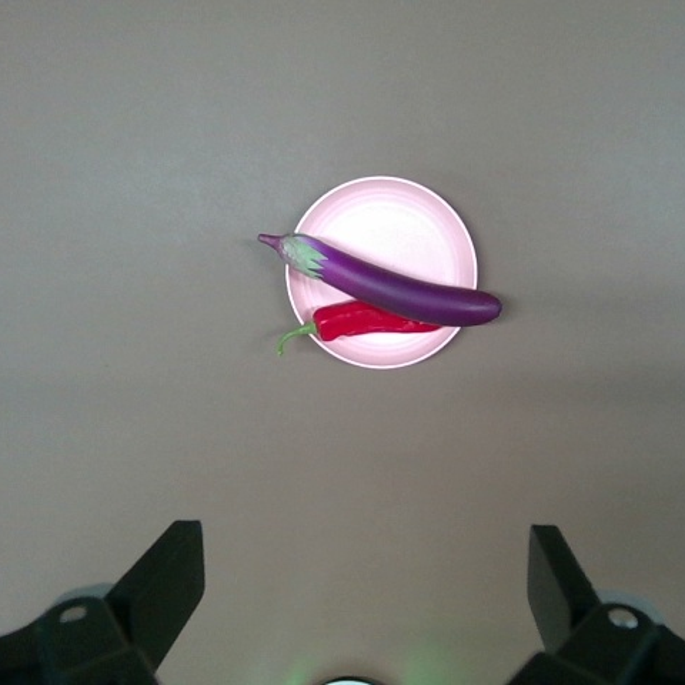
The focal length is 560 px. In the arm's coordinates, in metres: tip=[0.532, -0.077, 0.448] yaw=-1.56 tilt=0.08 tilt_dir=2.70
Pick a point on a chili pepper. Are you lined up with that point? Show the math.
Chili pepper: pixel (350, 317)
Going straight down, the gripper lands at: (406, 340)
Gap right in the picture ≈ -0.056 m
Gap up in the picture ≈ 0.029 m
Picture right, in the arm's axes = (cos(yaw), sin(yaw)) = (cos(-1.56), sin(-1.56)) = (0.011, -1.000)
Picture up, in the arm's axes = (-sin(yaw), cos(yaw)) = (1.000, 0.011)
Move = gap right × picture right + gap up × picture up = -0.056 × (0.011, -1.000) + 0.029 × (1.000, 0.011) = (0.028, 0.056) m
Goal = tip + move = (0.532, -0.077) + (0.028, 0.056) = (0.560, -0.021) m
Length of the move = √(0.028² + 0.056²) = 0.063 m
Lined up (within 0.02 m)? 0.063 ≥ 0.02, so no
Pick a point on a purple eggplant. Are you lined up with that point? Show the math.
Purple eggplant: pixel (445, 306)
Going straight down, the gripper lands at: (406, 340)
Gap right in the picture ≈ 0.041 m
Gap up in the picture ≈ 0.041 m
Picture right, in the arm's axes = (cos(yaw), sin(yaw)) = (cos(-1.56), sin(-1.56)) = (0.011, -1.000)
Picture up, in the arm's axes = (-sin(yaw), cos(yaw)) = (1.000, 0.011)
Move = gap right × picture right + gap up × picture up = 0.041 × (0.011, -1.000) + 0.041 × (1.000, 0.011) = (0.041, -0.041) m
Goal = tip + move = (0.532, -0.077) + (0.041, -0.041) = (0.573, -0.118) m
Length of the move = √(0.041² + (-0.041)²) = 0.058 m
Lined up (within 0.02 m)? 0.058 ≥ 0.02, so no
